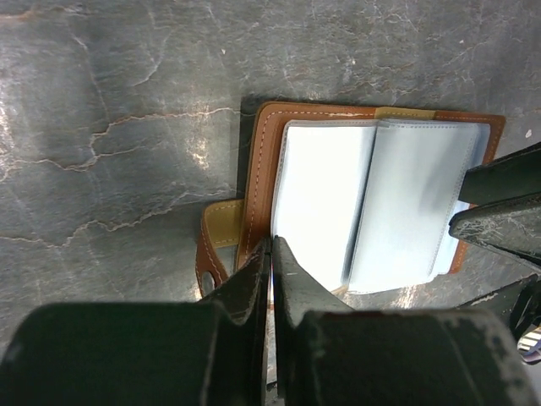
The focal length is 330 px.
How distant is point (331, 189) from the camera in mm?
155

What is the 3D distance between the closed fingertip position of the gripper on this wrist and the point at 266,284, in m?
0.057

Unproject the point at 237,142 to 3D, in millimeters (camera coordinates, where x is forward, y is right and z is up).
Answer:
(129, -15, 24)

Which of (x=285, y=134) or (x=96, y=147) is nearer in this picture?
(x=96, y=147)

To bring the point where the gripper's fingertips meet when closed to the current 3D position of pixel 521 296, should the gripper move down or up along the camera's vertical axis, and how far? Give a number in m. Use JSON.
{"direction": "down", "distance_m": 0.078}

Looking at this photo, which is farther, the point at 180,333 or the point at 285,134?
the point at 285,134

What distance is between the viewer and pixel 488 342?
0.103 feet

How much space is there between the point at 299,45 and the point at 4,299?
138mm

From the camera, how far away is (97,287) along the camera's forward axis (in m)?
0.124

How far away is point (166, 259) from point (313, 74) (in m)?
0.095

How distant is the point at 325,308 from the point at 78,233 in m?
0.108

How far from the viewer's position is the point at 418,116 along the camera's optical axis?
0.540 ft

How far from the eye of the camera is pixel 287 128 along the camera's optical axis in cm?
13.2

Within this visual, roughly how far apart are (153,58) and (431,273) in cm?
19.1

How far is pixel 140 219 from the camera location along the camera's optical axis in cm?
12.2

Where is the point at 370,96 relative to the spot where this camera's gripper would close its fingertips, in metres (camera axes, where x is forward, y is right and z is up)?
(0.002, 0.046, 0.069)

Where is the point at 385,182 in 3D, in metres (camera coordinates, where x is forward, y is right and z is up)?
(0.164, 0.054, 0.011)

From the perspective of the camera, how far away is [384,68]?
149 mm

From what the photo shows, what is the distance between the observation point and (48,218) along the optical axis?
0.107m

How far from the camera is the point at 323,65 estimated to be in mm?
134

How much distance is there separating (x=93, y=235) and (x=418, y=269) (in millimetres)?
173

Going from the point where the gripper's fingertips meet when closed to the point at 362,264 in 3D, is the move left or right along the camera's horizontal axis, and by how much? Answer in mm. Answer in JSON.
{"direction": "right", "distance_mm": 49}

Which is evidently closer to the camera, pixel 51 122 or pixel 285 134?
pixel 51 122

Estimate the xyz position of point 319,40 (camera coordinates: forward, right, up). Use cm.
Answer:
(12.9, 1.7, 6.4)

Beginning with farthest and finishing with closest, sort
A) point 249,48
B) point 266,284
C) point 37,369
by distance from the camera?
point 249,48, point 266,284, point 37,369

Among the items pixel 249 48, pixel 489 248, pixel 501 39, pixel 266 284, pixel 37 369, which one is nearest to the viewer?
pixel 37 369

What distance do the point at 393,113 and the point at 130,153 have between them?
0.387 feet
